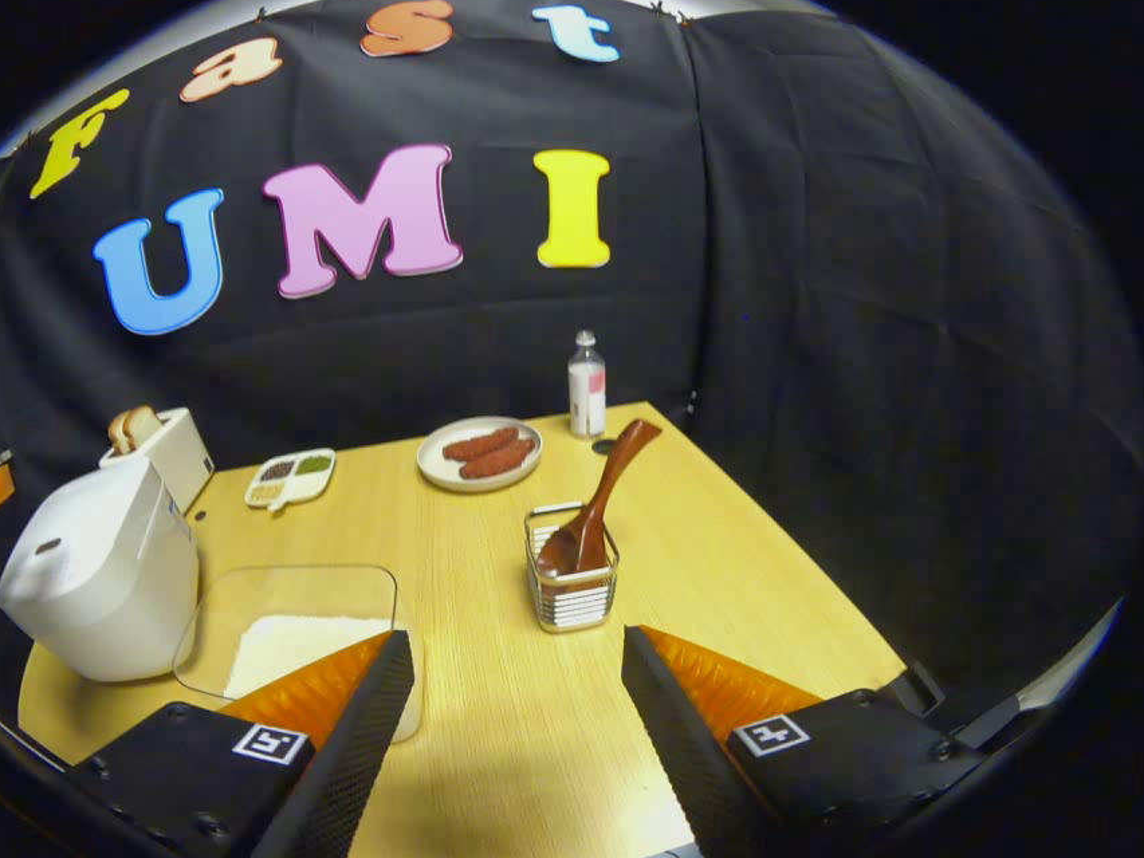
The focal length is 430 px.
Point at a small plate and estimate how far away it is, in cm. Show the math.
Pixel: (440, 469)
Edges: (417, 453), (541, 453)
Size in the image = 541 - 417 = 124 px
Physical size ~ 20.9 cm
Distance from the camera = focal length * physical size / size in the image = 430 * 20.9 / 124 = 72.5 cm
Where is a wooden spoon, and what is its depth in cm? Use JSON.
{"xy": [572, 553], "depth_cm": 38.2}
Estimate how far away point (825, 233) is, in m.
0.564
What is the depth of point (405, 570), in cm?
49.5
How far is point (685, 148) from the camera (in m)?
0.709
